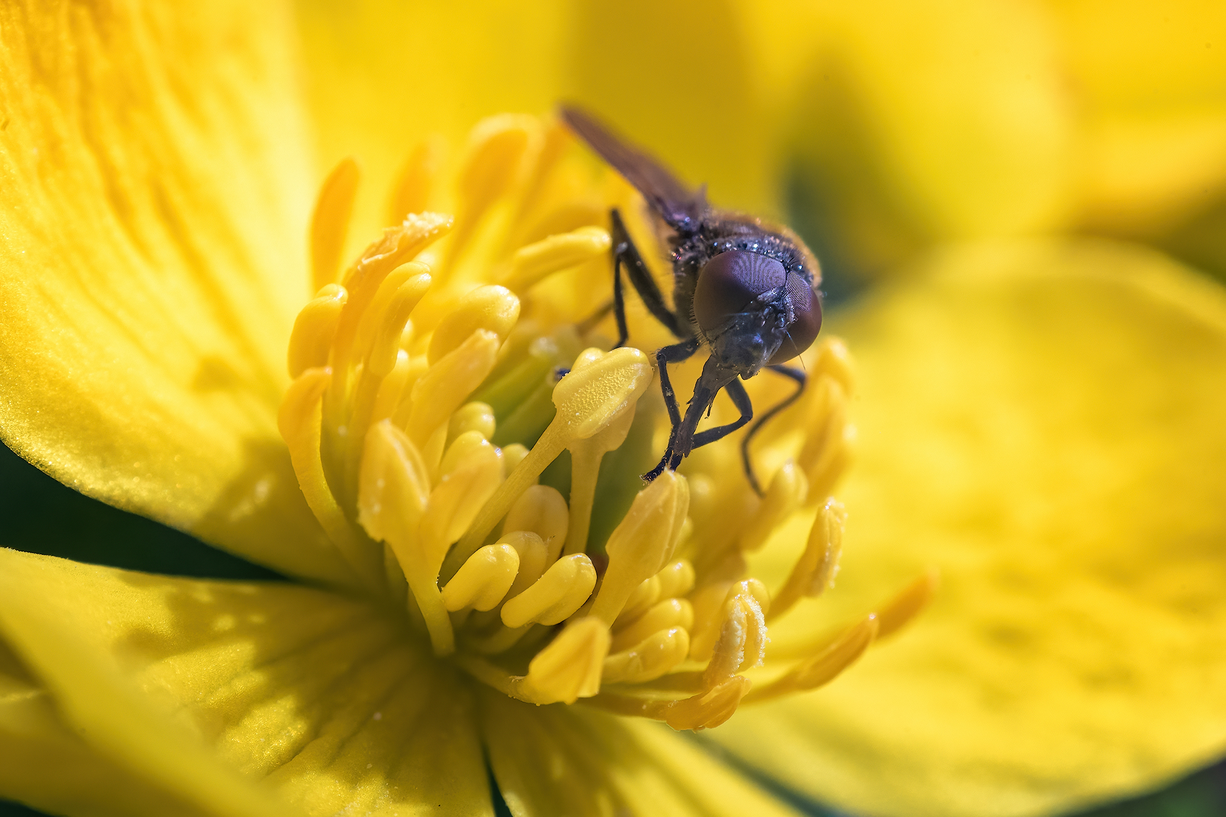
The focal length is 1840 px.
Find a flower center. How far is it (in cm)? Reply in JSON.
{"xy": [550, 455], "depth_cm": 2.7}
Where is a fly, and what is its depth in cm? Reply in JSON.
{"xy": [711, 293], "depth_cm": 2.7}
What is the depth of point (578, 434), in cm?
2.7
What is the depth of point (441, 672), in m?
0.028
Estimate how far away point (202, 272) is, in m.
0.030
